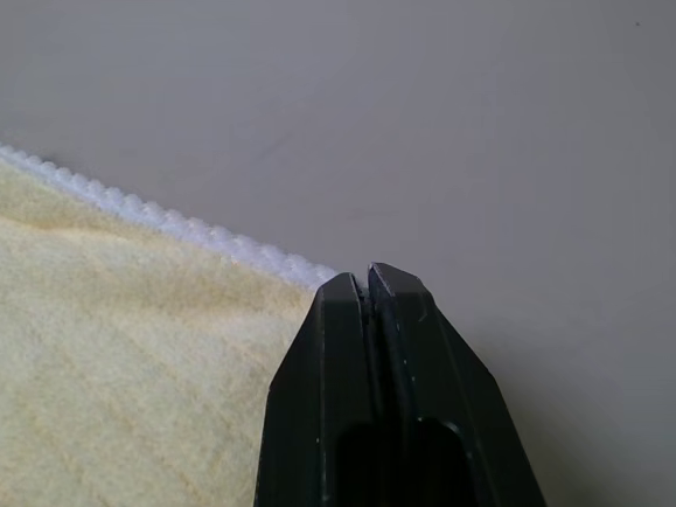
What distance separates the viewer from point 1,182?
0.152m

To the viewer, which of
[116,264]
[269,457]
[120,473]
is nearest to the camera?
[269,457]

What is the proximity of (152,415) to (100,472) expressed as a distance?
0.044ft

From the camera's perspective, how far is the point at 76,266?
0.395 ft

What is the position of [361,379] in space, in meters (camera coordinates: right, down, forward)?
(0.003, 0.017, 0.063)

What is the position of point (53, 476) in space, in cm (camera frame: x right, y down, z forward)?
(-5.5, 4.3, 8.6)

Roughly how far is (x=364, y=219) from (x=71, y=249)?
8.9 centimetres

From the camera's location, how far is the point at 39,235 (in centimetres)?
13.4

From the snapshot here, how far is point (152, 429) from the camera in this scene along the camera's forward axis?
89mm

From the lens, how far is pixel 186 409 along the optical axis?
0.295 feet

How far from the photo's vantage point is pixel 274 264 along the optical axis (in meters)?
0.114

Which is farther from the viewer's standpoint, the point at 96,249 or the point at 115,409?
the point at 96,249

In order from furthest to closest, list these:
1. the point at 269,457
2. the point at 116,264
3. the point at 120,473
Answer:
the point at 116,264 → the point at 120,473 → the point at 269,457

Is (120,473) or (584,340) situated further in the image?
(584,340)

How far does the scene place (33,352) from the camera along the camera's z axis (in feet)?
0.350

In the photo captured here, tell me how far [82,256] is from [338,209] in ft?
0.264

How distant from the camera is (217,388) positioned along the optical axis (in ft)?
0.301

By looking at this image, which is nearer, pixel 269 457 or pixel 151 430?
pixel 269 457

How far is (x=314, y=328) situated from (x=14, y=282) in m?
0.097

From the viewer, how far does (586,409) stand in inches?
4.50

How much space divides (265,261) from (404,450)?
65 mm

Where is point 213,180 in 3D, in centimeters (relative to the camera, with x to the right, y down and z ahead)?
(-4.8, -2.8, 17.8)
